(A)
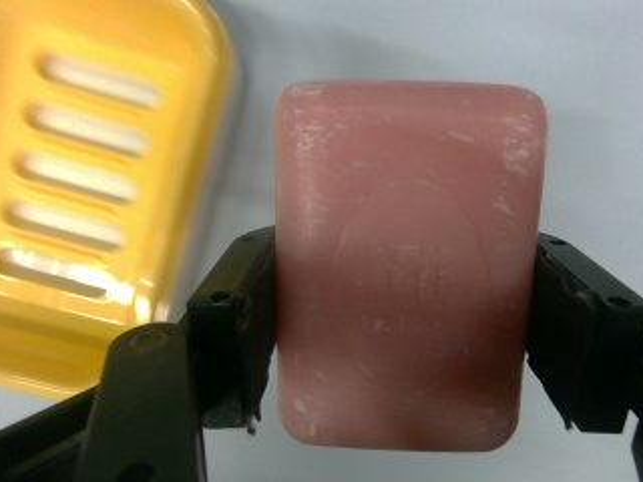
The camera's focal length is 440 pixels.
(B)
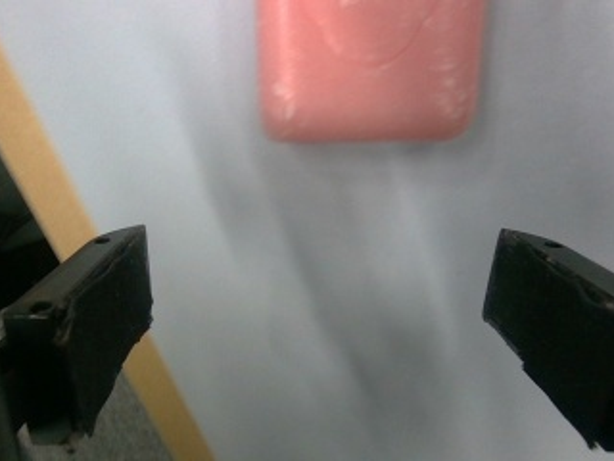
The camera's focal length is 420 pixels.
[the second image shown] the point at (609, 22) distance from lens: 12 cm.
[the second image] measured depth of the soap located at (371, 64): 10 cm.
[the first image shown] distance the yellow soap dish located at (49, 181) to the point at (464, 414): 16 cm.
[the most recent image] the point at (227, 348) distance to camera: 16 cm.
